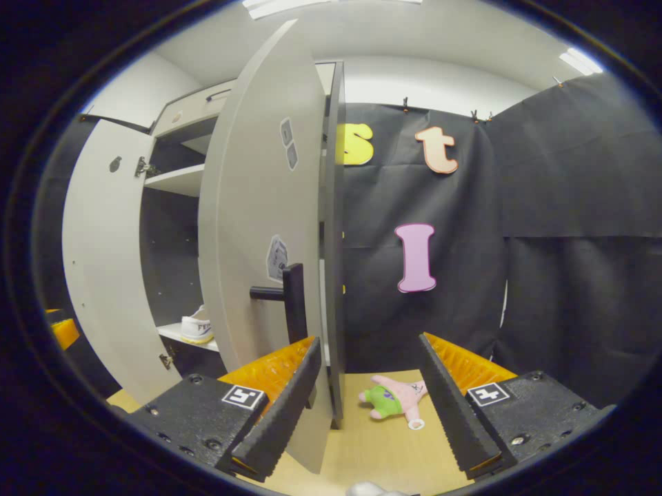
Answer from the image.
Identify whichever of the point at (188, 231) and the point at (418, 141) lies farther from the camera. Checking the point at (188, 231) against the point at (418, 141), the farther from the camera turns out to be the point at (418, 141).
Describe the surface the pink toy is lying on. It is lying on a light, wood-colored surface.
how far is it the point at (196, 253) to the plush toy seen at (397, 401)
(Unit: inches) Measured in 3D, the distance from the point at (196, 253) to the plush toy seen at (397, 401) is 34.6 in.
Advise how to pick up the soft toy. Close the gripper gently around the middle of its soft body and lift it straight up.
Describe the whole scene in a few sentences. A tall cabinet with its doors open stands on the left, with a white shoe on one of its shelves. Dark fabric hangs behind it, decorated with colorful letter cutouts. A pink and green soft toy lies below, between the orange-padded gripper fingers.
Please tell me the depth of the plush toy seen at (397, 401) as seen from the camera. (Unit: inches) The depth of the plush toy seen at (397, 401) is 20.1 in.
